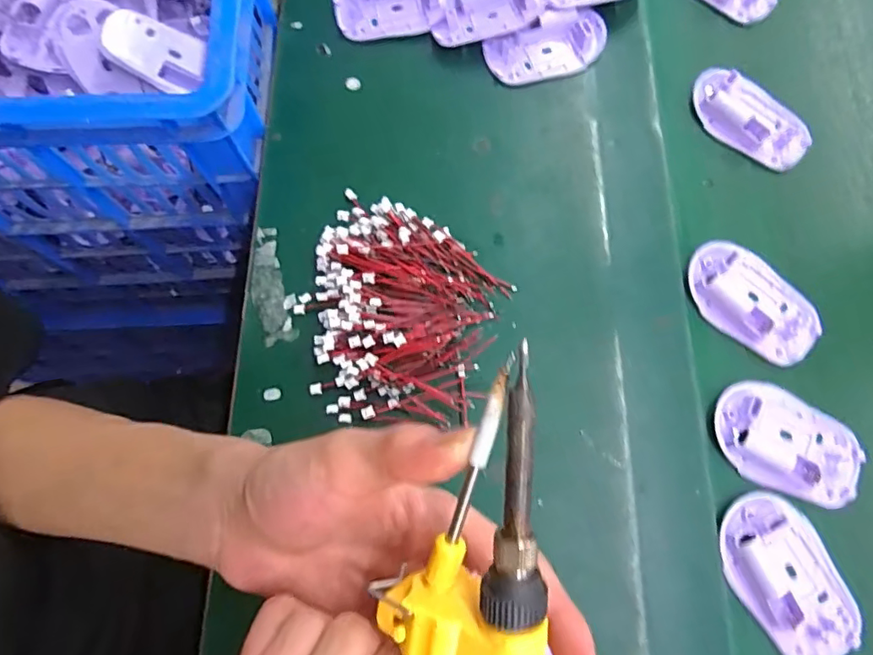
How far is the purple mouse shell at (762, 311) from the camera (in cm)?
38.1
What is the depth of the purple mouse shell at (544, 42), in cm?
43.6
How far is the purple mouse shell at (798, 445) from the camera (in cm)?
34.8
